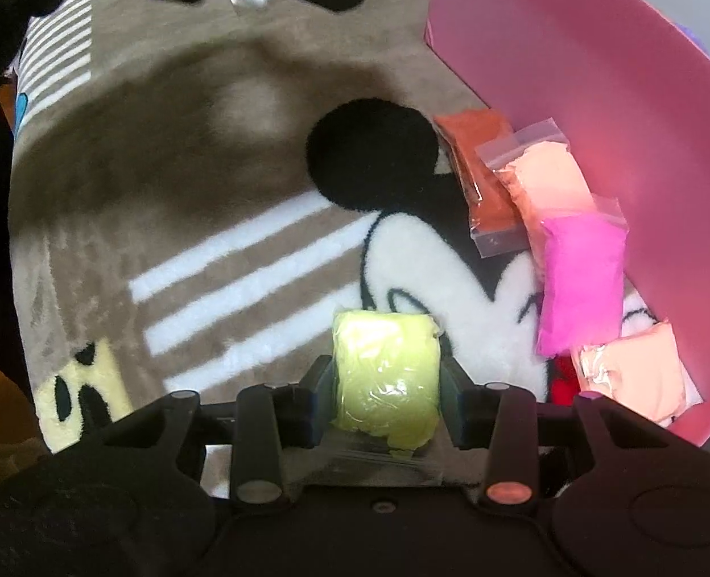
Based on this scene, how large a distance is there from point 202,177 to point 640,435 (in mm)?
195

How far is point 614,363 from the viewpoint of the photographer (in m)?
0.14

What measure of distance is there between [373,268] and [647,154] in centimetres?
12.5

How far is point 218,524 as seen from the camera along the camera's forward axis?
0.166 feet

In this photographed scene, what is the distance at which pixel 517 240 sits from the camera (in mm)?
176

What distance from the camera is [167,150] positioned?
0.634 feet

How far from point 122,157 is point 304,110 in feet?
0.33

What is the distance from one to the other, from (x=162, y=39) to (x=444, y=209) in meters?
0.22

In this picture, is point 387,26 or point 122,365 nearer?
point 122,365

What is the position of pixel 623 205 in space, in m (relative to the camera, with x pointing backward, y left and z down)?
(-0.159, -0.120, -0.036)

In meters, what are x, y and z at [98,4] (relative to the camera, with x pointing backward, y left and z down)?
(-0.254, 0.230, -0.241)

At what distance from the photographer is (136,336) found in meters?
0.16

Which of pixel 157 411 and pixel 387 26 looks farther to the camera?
pixel 387 26

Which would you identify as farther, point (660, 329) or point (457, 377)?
point (660, 329)

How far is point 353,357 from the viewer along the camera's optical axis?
0.439 ft

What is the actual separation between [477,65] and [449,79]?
21mm

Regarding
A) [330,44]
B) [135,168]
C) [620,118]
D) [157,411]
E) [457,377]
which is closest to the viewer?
[157,411]

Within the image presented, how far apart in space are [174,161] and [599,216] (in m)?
0.20

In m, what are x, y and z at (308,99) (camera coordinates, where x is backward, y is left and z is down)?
(-0.206, 0.026, -0.099)

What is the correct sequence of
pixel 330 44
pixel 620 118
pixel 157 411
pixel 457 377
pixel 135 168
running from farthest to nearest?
pixel 330 44 → pixel 135 168 → pixel 620 118 → pixel 457 377 → pixel 157 411

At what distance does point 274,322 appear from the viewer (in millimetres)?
165

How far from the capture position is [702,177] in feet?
0.37

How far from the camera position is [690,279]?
0.14 metres
